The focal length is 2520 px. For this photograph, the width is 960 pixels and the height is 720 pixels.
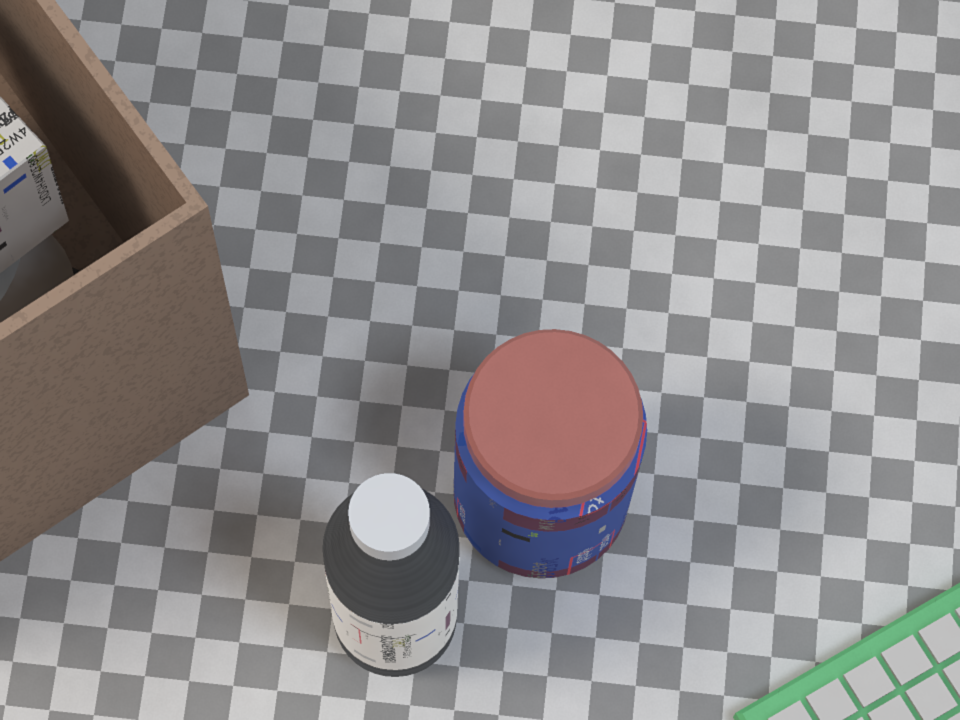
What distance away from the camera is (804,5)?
1189 mm

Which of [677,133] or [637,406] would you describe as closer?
[637,406]

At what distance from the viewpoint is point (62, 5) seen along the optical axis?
118.2 cm

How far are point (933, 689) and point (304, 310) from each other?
32.3 cm

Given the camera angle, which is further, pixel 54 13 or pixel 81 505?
pixel 81 505

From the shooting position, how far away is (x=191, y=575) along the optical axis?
109.4 centimetres

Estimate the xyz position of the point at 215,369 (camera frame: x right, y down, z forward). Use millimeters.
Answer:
(-112, 4, 1065)

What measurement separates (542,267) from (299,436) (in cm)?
13.5

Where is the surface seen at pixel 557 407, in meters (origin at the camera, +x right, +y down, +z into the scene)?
(0.031, 0.019, 0.994)

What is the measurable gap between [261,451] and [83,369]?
0.159 meters

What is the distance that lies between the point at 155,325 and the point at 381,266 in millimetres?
185

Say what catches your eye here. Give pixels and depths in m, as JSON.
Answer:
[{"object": "jar", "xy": [547, 453], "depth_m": 0.988}]

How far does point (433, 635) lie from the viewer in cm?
103.1

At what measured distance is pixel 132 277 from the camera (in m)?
0.924

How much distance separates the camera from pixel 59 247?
41.88 inches

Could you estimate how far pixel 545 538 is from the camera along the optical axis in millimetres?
1027

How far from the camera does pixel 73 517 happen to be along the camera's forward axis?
110.1 cm

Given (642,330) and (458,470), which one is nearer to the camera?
(458,470)
